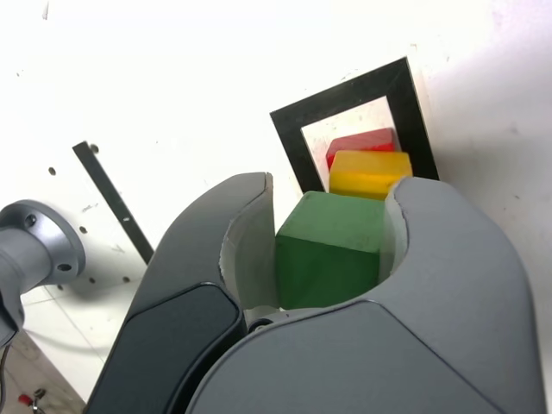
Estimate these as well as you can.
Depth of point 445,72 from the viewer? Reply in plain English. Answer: The distance from the camera to point 445,72 comes out to 0.207 metres.
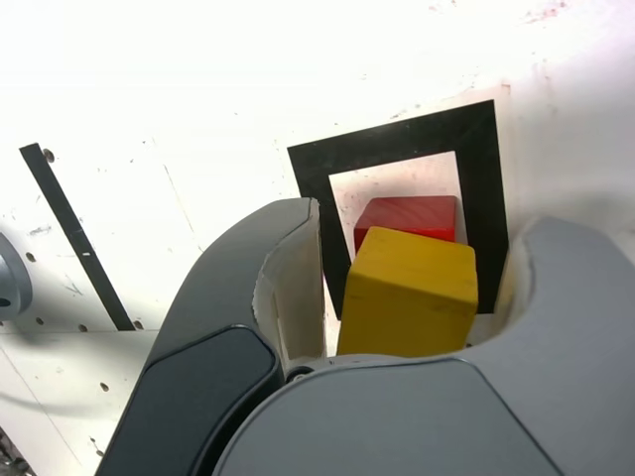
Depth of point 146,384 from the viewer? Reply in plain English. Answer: The distance from the camera to point 146,384 comes out to 0.067 metres.
